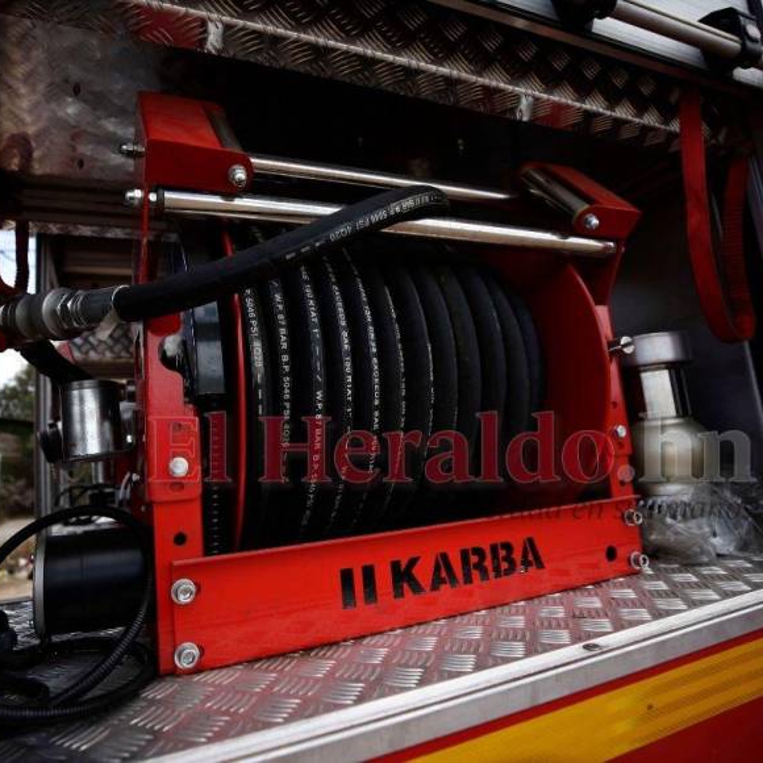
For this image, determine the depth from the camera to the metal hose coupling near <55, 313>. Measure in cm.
75.1
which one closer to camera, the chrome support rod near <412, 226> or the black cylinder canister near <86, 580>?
black cylinder canister
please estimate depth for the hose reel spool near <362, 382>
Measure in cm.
84.0
